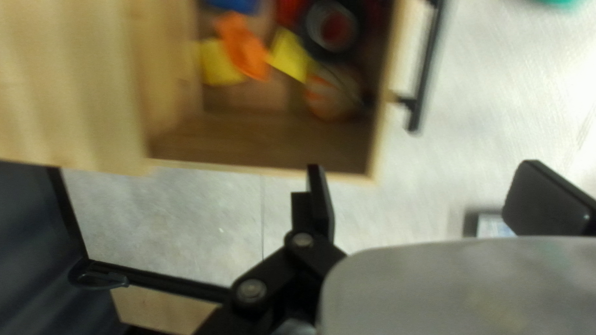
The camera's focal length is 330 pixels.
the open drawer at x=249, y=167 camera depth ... 22.8 centimetres
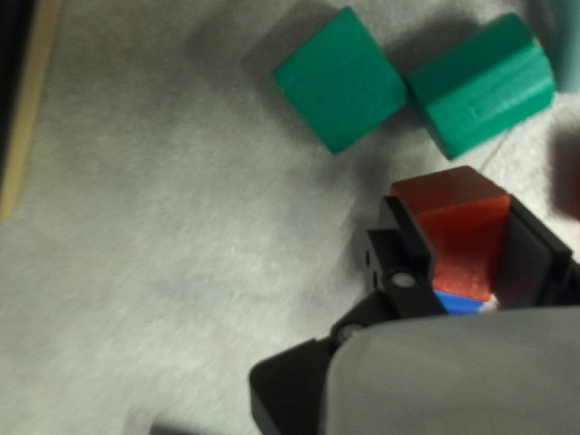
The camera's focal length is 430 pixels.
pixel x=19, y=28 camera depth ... 10.9 centimetres
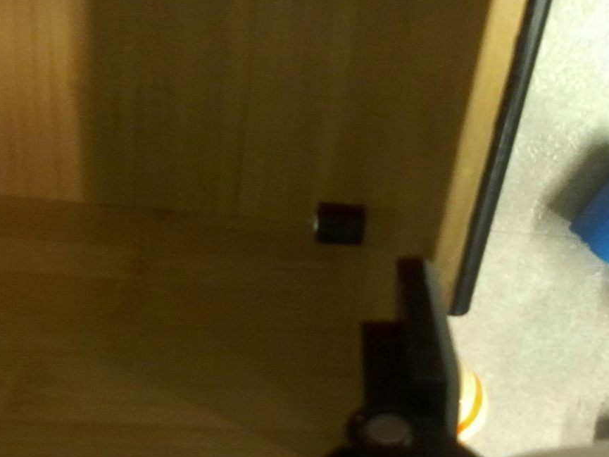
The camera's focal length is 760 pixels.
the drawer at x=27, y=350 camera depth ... 19.7 centimetres
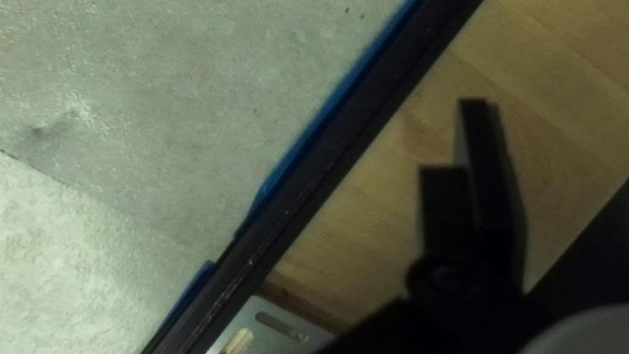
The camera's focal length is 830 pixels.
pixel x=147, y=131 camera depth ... 37.8 centimetres
